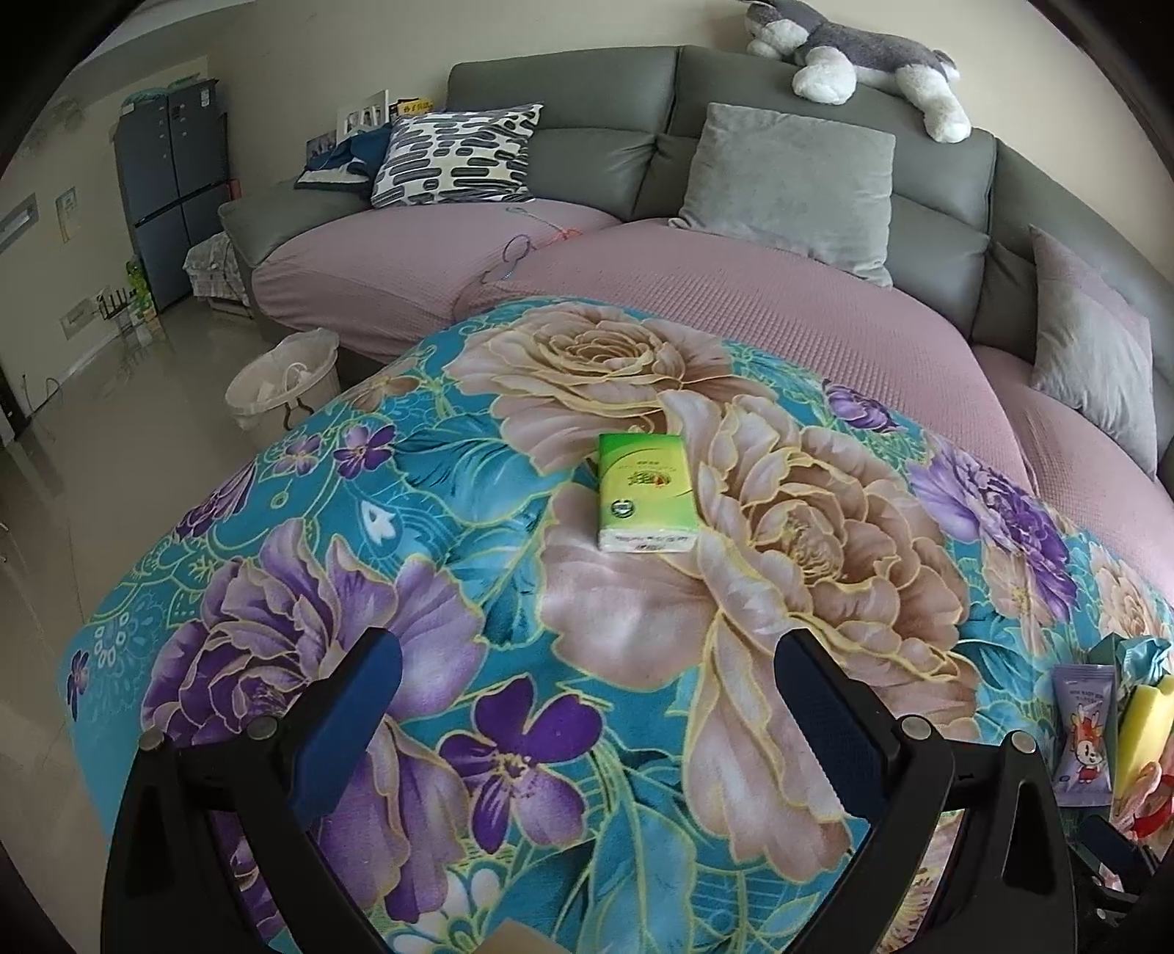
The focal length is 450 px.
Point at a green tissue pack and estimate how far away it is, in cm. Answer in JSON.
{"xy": [640, 490], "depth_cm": 22.0}
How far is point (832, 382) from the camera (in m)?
0.36
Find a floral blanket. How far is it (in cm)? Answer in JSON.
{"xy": [440, 588], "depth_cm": 20.8}
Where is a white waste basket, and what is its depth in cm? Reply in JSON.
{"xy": [281, 379], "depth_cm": 70.9}
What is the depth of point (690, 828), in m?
0.14
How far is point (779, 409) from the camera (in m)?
0.31
